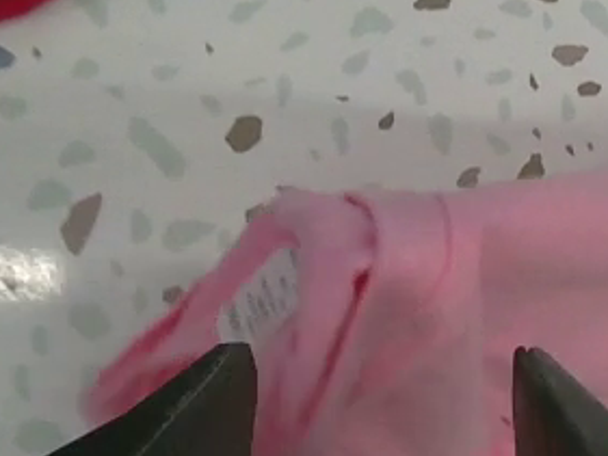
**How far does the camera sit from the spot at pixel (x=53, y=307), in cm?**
Maybe 36.6 cm.

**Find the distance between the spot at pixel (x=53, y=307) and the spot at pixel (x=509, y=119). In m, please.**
It comes to 0.227 m.

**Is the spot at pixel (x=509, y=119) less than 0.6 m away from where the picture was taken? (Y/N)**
Y

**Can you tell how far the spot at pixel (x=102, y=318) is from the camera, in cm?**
That's 36.9 cm.

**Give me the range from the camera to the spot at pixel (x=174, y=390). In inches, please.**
Roughly 4.8 in.

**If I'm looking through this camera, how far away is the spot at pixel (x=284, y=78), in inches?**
15.6 in from the camera.

